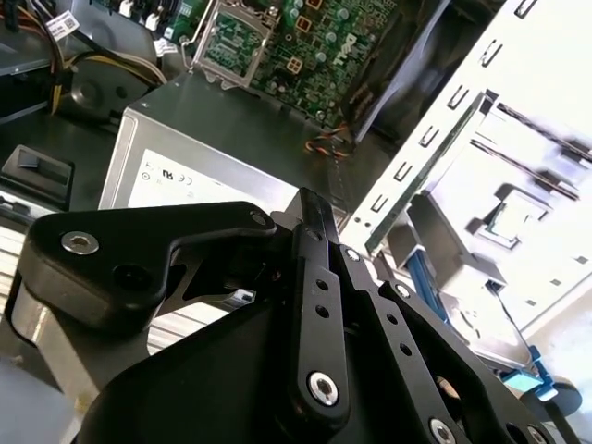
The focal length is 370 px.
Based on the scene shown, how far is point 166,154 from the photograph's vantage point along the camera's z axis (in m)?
0.209

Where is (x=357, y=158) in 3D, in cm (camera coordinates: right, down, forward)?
(4.6, -4.7, 27.2)

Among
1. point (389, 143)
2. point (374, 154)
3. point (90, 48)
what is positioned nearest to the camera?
point (389, 143)

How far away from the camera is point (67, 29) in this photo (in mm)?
281

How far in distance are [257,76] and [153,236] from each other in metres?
0.268

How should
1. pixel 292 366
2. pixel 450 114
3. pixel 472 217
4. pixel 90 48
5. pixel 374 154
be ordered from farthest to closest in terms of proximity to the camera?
pixel 472 217, pixel 90 48, pixel 374 154, pixel 450 114, pixel 292 366

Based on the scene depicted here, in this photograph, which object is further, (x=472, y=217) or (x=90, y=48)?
(x=472, y=217)

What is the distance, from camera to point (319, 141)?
295mm

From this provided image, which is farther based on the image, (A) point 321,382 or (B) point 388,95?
(B) point 388,95

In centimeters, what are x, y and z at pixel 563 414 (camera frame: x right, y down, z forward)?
(147.8, 106.5, 199.5)

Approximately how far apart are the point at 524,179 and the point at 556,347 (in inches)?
71.18

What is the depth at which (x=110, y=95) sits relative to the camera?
0.340m

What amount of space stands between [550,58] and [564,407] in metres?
2.360

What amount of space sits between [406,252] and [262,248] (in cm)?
30.7

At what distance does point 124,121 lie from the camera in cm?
19.9

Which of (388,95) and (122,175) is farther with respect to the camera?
(122,175)

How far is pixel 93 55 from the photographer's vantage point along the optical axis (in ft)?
1.014

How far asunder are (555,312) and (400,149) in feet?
1.448

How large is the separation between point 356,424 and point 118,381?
4.2cm

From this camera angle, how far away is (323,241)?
0.388 ft

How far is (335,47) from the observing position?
307 mm

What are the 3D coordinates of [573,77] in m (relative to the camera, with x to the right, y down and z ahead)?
(0.252, -0.131, 0.328)

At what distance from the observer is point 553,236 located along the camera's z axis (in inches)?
16.51
